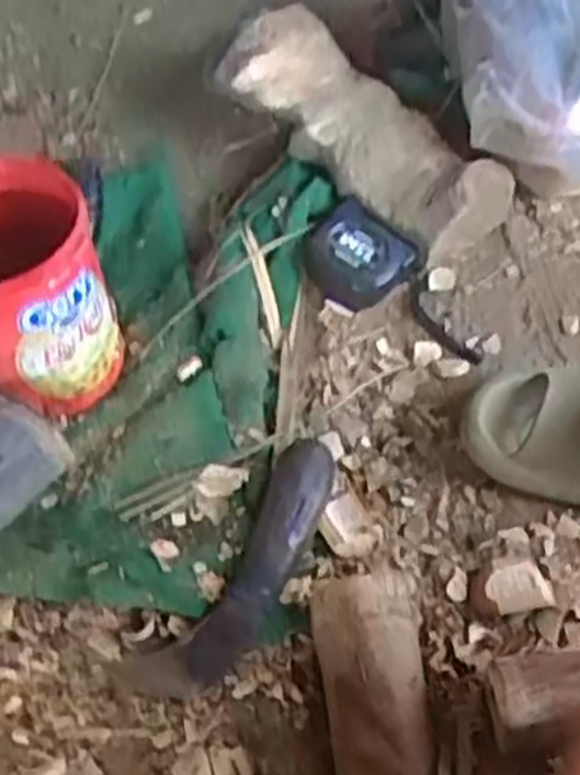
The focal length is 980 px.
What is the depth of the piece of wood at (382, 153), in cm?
91.7
